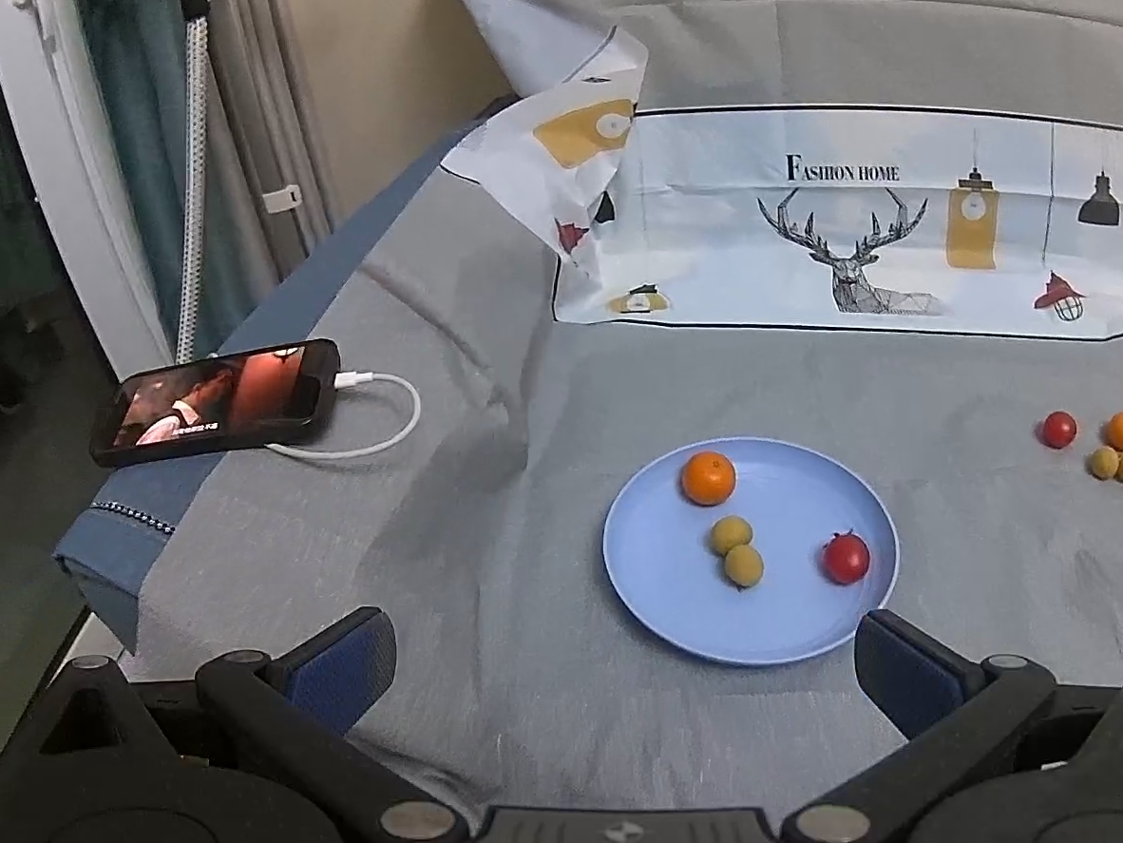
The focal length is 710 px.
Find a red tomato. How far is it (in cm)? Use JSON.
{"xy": [847, 557], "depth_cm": 44.1}
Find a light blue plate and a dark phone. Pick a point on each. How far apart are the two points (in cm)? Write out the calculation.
Light blue plate: pixel (794, 497), depth ≈ 50.3 cm
Dark phone: pixel (256, 398), depth ≈ 35.7 cm
Gap across the image ≈ 33.4 cm
Depth gap = 50.3 − 35.7 = 14.6 cm
Total distance = √(gap across the image² + depth gap²) = √(33.4² + 14.6²) = 36.5 cm
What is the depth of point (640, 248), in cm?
78.5
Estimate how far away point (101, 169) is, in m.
0.741
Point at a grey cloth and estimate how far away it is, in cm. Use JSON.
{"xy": [531, 690], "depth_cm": 40.5}
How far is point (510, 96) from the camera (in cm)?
77.5
